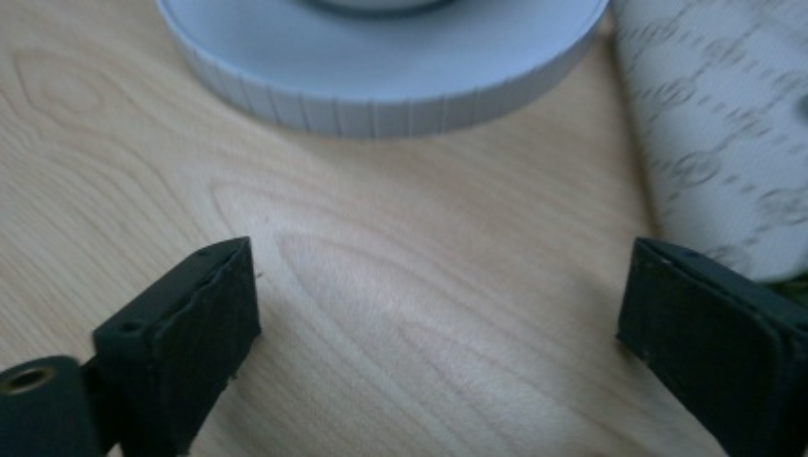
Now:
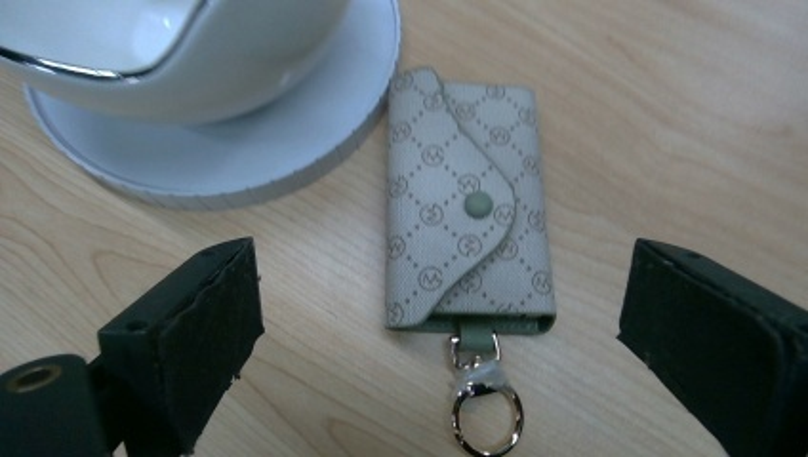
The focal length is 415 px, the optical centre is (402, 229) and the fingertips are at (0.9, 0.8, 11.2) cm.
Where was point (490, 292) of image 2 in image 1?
out of view
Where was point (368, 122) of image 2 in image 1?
[580, 45]
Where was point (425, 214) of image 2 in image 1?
[737, 122]
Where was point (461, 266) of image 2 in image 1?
out of view
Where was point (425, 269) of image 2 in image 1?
[771, 192]
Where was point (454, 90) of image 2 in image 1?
out of view
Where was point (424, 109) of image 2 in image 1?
[689, 4]
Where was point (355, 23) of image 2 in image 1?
out of view
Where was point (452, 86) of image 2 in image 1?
out of view
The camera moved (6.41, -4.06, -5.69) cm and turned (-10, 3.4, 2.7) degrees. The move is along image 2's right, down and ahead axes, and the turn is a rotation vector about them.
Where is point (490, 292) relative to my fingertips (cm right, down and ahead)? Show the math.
Same point in image 1: out of view, so can't triangulate
Depth by eye ≈ 14.9 cm
Right of the camera = (x - centre x) · depth / focal length = (490 - 402) · 14.9 / 415 = 3.2 cm
Down from the camera = (y - centre y) · depth / focal length = (292 - 229) · 14.9 / 415 = 2.3 cm
Offset = (right, down, depth) - fingertips = (3.2, 2.3, 14.9) - (0.9, 0.8, 11.2) = (2.3, 1.5, 3.7) cm
Between the fingers? no
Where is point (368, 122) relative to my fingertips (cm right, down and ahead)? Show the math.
Same point in image 1: (580, 45)
Lens distortion: small
Without the rotation = (580, 45) rotated by (10, -3.4, -2.7) degrees = (557, -53)
Parallax in x = 557 - 368 = 189 px
Pixels from centre = 557 - 402 = 155 px
Depth = (focal length · move right - pixels from centre · move ahead) / parallax = (415 · 6.41 - 155 · (-5.69)) / 189 = (2660.15 - (-881.95)) / 189 = 3542.1 / 189 = 18.7 cm
Right of the camera = (x - centre x) · depth / focal length = (368 - 402) · 18.7 / 415 = -1.5 cm
Down from the camera = (y - centre y) · depth / focal length = (122 - 229) · 18.7 / 415 = -4.8 cm
Offset = (right, down, depth) - fingertips = (-1.5, -4.8, 18.7) - (0.9, 0.8, 11.2) = (-2.4, -5.6, 7.5) cm
Between the fingers? no
